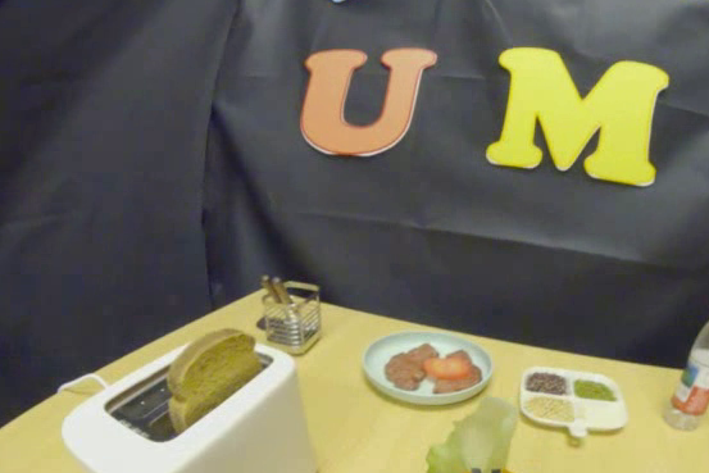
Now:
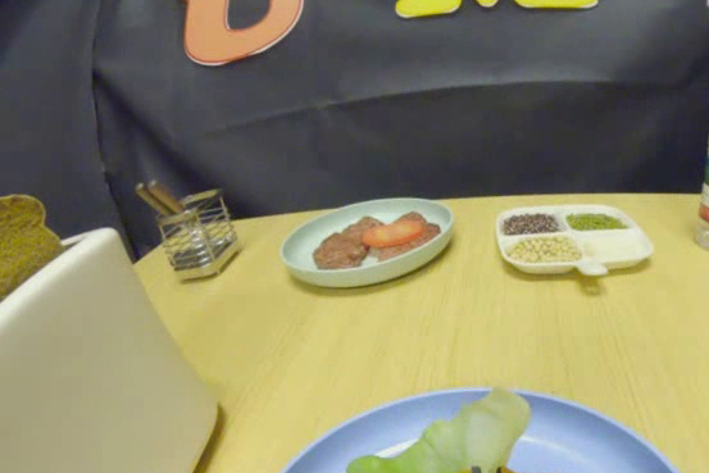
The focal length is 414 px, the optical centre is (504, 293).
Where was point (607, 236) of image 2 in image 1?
[598, 405]
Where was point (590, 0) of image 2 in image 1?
[647, 179]
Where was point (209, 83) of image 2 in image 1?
[315, 167]
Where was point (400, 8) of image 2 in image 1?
[490, 153]
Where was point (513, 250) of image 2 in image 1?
[529, 403]
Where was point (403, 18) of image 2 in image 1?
[490, 163]
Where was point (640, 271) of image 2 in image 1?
[613, 434]
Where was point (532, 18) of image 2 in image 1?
[595, 188]
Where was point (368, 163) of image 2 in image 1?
[433, 285]
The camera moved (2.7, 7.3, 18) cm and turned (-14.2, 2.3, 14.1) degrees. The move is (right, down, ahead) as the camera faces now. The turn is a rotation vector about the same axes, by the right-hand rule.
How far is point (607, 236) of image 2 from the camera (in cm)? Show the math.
Match in image 1: (598, 405)
Lens distortion: too large to triangulate
Estimated depth ≈ 43.6 cm
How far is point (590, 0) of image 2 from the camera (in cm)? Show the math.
Match in image 1: (647, 179)
Lens distortion: too large to triangulate
Estimated depth ≈ 53.1 cm
